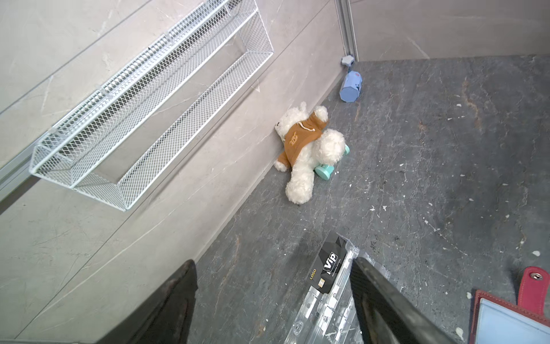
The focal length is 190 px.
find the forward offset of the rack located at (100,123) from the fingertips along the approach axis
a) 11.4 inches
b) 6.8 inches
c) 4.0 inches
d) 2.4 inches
a) 11.4 inches
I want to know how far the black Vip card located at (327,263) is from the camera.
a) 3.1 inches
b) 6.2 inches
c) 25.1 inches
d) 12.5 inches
d) 12.5 inches
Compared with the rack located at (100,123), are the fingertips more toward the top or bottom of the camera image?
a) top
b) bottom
b) bottom
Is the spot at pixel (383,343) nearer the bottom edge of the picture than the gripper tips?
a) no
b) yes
b) yes
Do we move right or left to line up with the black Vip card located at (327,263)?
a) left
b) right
b) right
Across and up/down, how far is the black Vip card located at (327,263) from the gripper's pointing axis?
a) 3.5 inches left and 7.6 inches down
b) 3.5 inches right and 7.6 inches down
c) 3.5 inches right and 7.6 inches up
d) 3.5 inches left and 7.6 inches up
b) 3.5 inches right and 7.6 inches down
